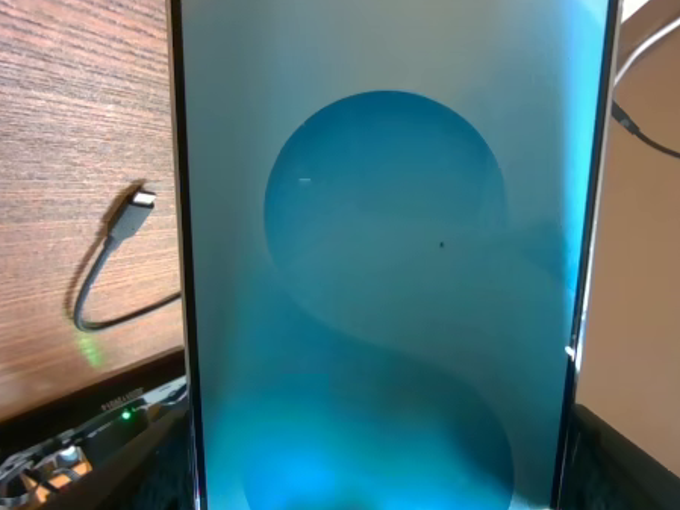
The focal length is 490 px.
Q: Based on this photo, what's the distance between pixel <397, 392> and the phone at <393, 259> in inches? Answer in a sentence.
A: Pixel <397, 392> and the phone at <393, 259> are 1.0 inches apart.
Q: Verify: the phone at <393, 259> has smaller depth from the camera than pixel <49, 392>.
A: yes
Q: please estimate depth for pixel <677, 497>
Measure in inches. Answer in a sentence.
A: Pixel <677, 497> appears at a camera distance of 2.3 inches.
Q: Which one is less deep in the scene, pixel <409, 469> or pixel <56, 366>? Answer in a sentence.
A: Depth-wise, of pixel <409, 469> and pixel <56, 366>, the nearer is pixel <409, 469>.
